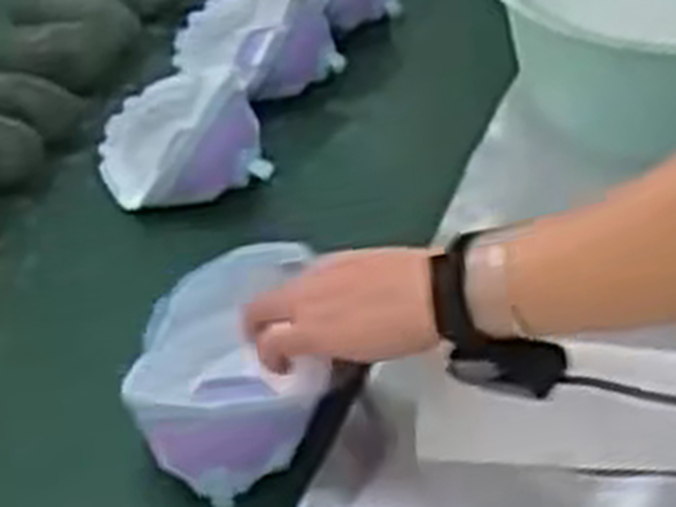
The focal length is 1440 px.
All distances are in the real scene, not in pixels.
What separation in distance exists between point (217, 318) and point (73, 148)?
12.11 inches

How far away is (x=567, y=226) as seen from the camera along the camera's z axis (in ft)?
2.44

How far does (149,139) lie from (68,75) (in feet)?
0.44

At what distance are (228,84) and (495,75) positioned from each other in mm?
247

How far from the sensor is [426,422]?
2.891 ft

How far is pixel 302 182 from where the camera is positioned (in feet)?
3.77

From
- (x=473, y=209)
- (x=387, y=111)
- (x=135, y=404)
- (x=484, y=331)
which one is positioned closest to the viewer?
(x=484, y=331)

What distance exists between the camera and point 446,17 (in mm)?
1380

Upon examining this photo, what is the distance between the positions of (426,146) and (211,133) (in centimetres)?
17.6

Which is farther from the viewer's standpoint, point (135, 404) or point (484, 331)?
point (135, 404)

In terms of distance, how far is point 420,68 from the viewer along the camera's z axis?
1291mm

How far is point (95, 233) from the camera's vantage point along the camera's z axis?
1.11m

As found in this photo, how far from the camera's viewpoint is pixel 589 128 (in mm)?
1165

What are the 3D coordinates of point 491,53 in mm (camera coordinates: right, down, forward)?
(134, -176, 1290)

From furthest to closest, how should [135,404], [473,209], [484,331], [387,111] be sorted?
1. [387,111]
2. [473,209]
3. [135,404]
4. [484,331]

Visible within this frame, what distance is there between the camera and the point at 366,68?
128.5 cm

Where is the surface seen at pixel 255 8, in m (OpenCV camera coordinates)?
(-0.073, -0.215, 1.266)

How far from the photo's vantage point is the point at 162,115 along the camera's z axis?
116.2cm

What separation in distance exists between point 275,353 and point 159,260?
0.21 meters

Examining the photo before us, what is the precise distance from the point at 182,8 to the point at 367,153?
0.29 metres

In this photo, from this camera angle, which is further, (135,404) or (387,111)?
(387,111)

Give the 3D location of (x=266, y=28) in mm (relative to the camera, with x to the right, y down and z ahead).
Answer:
(-62, -195, 1252)

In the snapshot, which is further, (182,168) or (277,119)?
(277,119)
